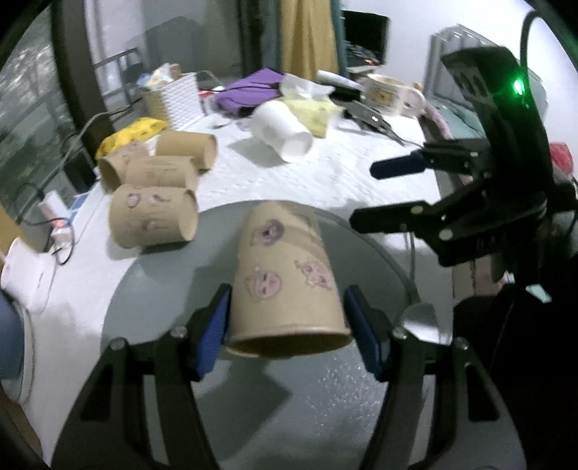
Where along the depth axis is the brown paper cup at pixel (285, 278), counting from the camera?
Approx. 94 mm
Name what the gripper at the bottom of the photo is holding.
A brown paper cup
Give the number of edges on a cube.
12 edges
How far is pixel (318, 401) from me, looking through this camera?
Approx. 127 mm
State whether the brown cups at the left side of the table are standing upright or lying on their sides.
Lying on their sides
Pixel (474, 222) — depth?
Approx. 81 mm
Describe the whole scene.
A white table holds several brown cups, a grey round mat and a clutter of other items towards the back, including a purple cloth and something yellow. A black robotic gripper with a small green light reaches in from the right, and another pair of gripper fingers is at the bottom of the view. There are windows on the left and a patterned floor beyond the table.
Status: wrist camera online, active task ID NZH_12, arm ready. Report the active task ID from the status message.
NZH_12
